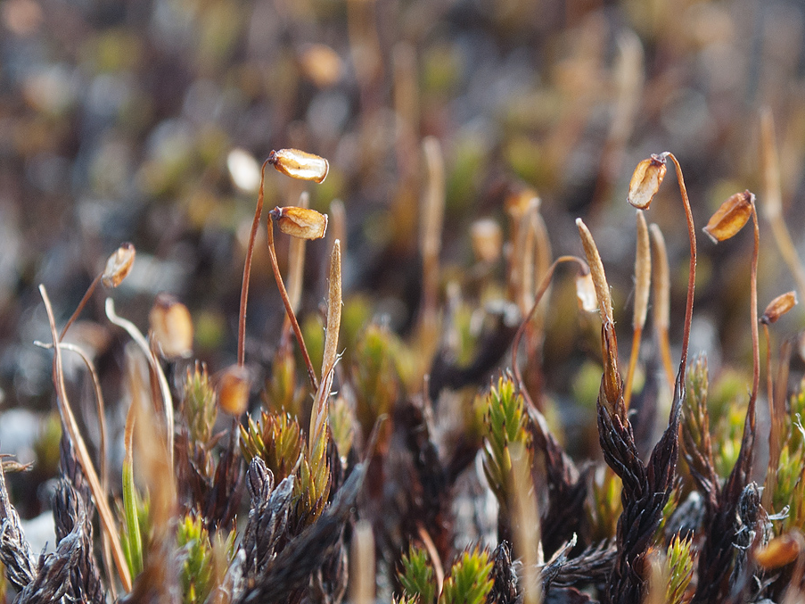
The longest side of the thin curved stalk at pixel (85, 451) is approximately 16 millimeters.
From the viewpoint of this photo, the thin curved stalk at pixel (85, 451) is 54 millimeters away.
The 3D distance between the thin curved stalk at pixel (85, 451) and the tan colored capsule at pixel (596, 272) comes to 28 millimeters.
